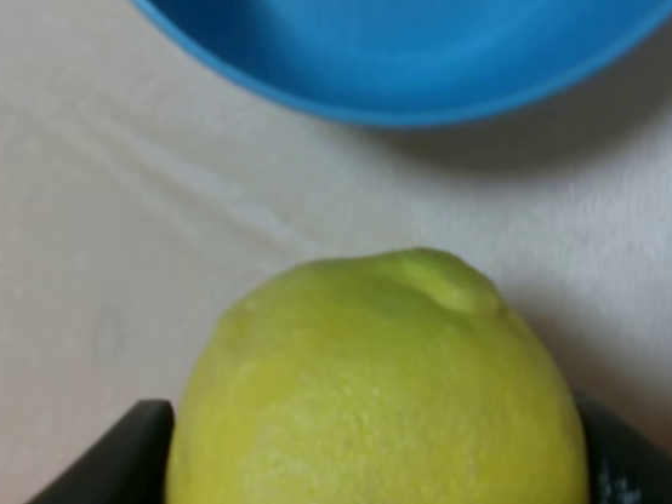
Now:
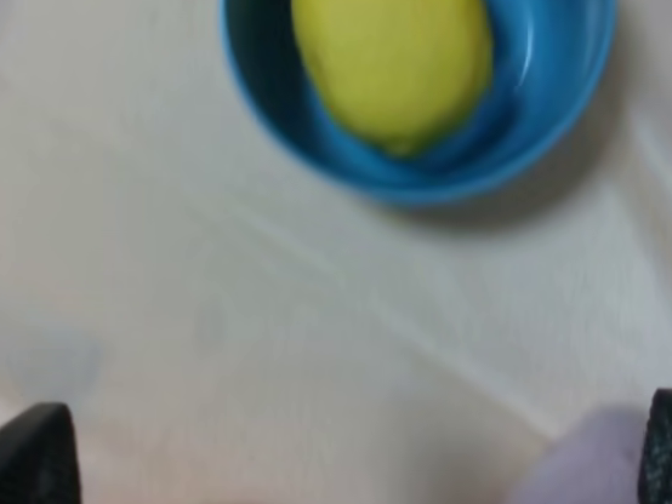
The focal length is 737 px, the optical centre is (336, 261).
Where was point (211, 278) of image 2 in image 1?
[100, 245]
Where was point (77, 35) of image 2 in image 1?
out of view
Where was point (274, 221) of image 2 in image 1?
[192, 153]
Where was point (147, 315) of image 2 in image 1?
[7, 305]
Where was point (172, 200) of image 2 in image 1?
[29, 125]
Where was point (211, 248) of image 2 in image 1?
[97, 200]
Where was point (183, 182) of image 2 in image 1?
[44, 95]
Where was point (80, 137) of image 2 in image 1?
out of view
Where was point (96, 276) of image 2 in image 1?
out of view
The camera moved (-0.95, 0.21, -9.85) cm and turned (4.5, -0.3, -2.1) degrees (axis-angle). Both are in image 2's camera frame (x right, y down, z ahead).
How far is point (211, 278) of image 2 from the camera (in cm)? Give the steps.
Match in image 1: (100, 245)
Lens distortion: small
Corrected for the turn = (100, 245) rotated by (-4.5, 0.3, 2.1) degrees = (104, 294)
Disparity in x = 104 - 211 = -107 px
Pixels from centre = 104 - 336 = -232 px
Depth = (focal length · move right - pixels from centre · move ahead) / disparity = (737 · (-0.95) - (-232) · (-9.85)) / (-107) = (-700.15 - 2285.2) / (-107) = -2985.35 / (-107) = 27.9 cm
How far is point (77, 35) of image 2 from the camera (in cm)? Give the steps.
Match in image 1: out of view, so can't triangulate
Depth ≈ 27.5 cm
